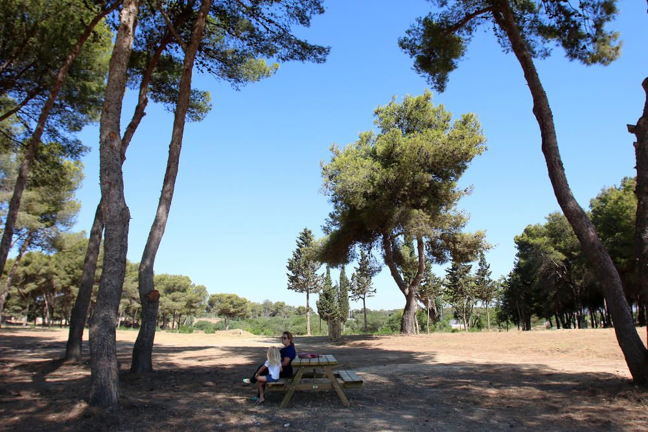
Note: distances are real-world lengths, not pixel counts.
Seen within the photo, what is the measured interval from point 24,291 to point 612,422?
124 ft

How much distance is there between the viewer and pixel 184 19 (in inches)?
365

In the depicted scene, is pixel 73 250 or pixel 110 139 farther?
pixel 73 250

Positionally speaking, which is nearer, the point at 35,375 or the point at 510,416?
the point at 510,416

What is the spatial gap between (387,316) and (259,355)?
6919 centimetres

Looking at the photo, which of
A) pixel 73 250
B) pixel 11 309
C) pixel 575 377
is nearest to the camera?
pixel 575 377

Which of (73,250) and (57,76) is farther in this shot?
(73,250)

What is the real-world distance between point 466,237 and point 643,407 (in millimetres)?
15288

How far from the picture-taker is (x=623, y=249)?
21.0m

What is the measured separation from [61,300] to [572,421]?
151 ft

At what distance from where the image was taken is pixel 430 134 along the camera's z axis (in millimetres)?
17406

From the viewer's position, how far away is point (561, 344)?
450 inches

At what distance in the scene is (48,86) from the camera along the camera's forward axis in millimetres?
10586

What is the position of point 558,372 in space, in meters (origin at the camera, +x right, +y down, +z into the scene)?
(4.25, 2.83, 7.20)

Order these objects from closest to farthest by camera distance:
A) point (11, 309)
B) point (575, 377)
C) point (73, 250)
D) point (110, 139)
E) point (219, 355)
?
point (110, 139) → point (575, 377) → point (219, 355) → point (73, 250) → point (11, 309)

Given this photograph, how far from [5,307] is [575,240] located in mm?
59400

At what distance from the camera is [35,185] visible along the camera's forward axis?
1212cm

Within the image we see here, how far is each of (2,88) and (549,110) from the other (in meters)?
12.9

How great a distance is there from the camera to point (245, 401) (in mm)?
5250

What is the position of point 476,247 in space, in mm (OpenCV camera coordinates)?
(7487, 1526, 19469)

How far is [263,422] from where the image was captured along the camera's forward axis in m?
4.23

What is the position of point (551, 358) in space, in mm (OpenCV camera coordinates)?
(5487, 3444, 9586)

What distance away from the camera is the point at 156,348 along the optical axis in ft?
42.4
